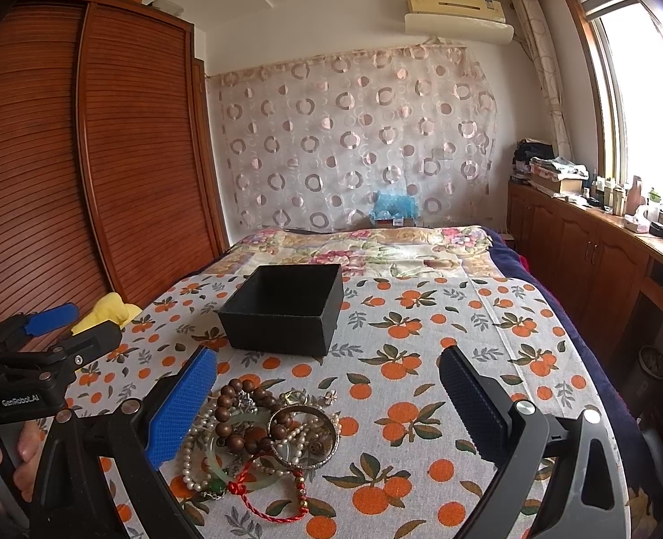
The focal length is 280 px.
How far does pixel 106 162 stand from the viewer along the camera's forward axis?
685 mm

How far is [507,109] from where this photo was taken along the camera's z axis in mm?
1564

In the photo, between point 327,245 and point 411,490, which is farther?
point 327,245

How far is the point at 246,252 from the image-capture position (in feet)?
4.534

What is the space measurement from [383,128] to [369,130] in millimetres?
114

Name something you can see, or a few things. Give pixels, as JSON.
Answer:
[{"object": "pale green bangle", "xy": [223, 463]}, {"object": "red cord", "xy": [272, 503]}, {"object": "metal bangle", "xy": [305, 436]}]

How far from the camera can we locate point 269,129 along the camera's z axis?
1993mm

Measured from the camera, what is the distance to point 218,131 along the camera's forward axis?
2041 millimetres

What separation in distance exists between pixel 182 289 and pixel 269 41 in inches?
90.46

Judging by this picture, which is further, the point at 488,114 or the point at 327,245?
the point at 488,114

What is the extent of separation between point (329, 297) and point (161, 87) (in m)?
1.305

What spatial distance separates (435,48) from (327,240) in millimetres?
1736

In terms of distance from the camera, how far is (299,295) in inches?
15.69

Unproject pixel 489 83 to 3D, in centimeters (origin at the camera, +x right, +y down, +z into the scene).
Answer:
(122.9, -145.0, 150.9)

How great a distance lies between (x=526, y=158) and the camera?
5.002ft

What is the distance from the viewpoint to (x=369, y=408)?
227 mm

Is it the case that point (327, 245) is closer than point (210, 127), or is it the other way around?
point (327, 245)

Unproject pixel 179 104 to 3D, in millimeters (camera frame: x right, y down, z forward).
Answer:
(-750, -822, 1033)
